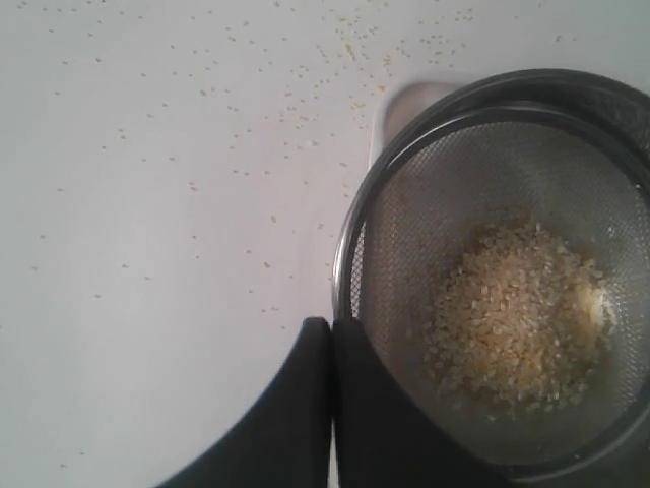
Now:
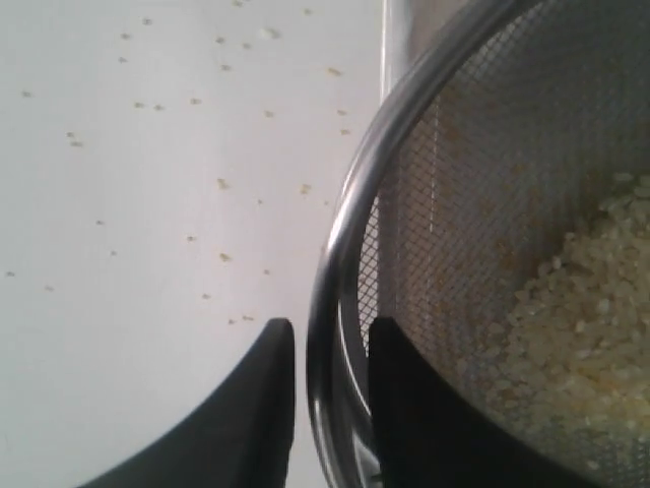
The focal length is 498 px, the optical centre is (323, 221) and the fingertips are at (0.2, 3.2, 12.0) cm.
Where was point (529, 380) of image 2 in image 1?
[448, 347]
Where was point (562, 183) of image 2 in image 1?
[461, 232]
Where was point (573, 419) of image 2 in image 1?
[476, 376]
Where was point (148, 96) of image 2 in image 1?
[241, 167]
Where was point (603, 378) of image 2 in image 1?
[490, 341]
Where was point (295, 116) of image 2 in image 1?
[319, 185]
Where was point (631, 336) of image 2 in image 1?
[500, 308]
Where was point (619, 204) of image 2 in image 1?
[489, 239]
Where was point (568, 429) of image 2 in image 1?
[474, 387]
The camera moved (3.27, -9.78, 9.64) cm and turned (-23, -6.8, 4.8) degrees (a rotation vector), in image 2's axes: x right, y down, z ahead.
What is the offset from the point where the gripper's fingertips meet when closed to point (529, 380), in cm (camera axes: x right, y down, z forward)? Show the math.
Same point in image 1: (448, 347)
Lens distortion: small
With the camera's turn undone = (448, 347) rotated by (23, 6.8, -4.8) degrees = (513, 131)
Parallax in y = 131 − 380 = -249 px
Pixels from centre = 131 − 221 = -90 px
Depth = (focal length × move down − pixels from centre × move ahead) ÷ parallax = (498 × (-9.78) − (-90) × 9.64) ÷ (-249) = (-4870.44 − (-867.6)) ÷ (-249) = -4002.84 ÷ (-249) = 16.1 cm
Right of the camera = (x − centre x) × depth ÷ focal length = (529 − 323) × 16.1 ÷ 498 = 6.7 cm
Down from the camera = (y − centre y) × depth ÷ focal length = (380 − 221) × 16.1 ÷ 498 = 5.1 cm
From the fingertips = (right, down, depth) − fingertips = (6.7, 5.1, 16.1) − (0.2, 3.2, 12.0) = (6.5, 1.9, 4.1) cm
Between the fingers? no
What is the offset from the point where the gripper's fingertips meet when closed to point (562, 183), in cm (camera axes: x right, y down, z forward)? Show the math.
Same point in image 1: (461, 232)
Lens distortion: small
With the camera's turn undone = (461, 232) rotated by (23, 6.8, -4.8) degrees = (534, 2)
Parallax in y = 2 − 183 = -181 px
Pixels from centre = 2 − 221 = -219 px
Depth = (focal length × move down − pixels from centre × move ahead) ÷ parallax = (498 × (-9.78) − (-219) × 9.64) ÷ (-181) = (-4870.44 − (-2111.16)) ÷ (-181) = -2759.28 ÷ (-181) = 15.2 cm
Right of the camera = (x − centre x) × depth ÷ focal length = (562 − 323) × 15.2 ÷ 498 = 7.3 cm
Down from the camera = (y − centre y) × depth ÷ focal length = (183 − 221) × 15.2 ÷ 498 = -1.2 cm
From the fingertips = (right, down, depth) − fingertips = (7.3, -1.2, 15.2) − (0.2, 3.2, 12.0) = (7.1, -4.4, 3.2) cm
Between the fingers? no
